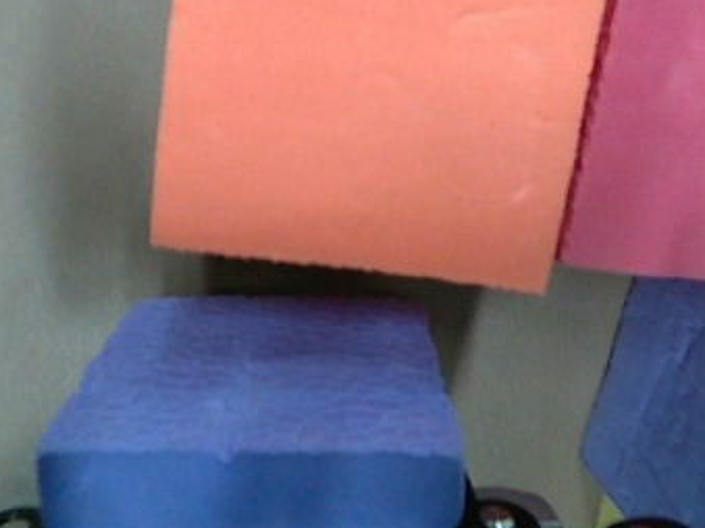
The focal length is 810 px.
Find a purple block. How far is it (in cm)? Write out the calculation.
Location: (252, 460)
Opposite edges: (38, 469), (462, 469)
Apparent size = 462 - 38 = 424 px
True size ≈ 5.6 cm
Distance from the camera = focal length · true size / apparent size = 810 · 5.6 / 424 = 10.7 cm
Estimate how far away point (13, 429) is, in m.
0.18
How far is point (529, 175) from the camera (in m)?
0.11
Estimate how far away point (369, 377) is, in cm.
12.6
